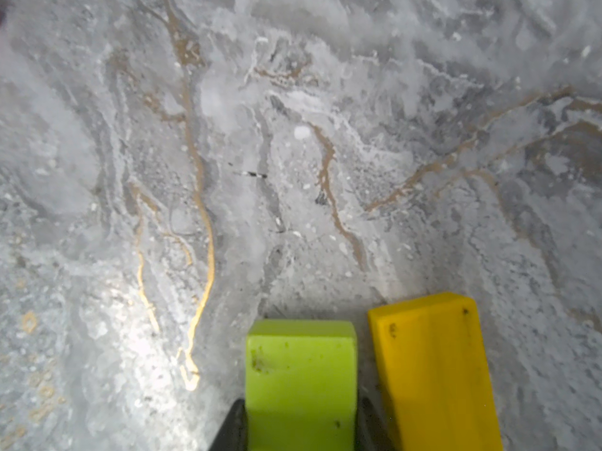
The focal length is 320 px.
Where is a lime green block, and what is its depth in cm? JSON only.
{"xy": [300, 356], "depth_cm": 8.1}
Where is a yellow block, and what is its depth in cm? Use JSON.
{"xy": [438, 396], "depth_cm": 9.1}
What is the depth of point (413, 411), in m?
0.091
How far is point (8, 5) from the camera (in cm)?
9.8
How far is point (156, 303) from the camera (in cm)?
10.0
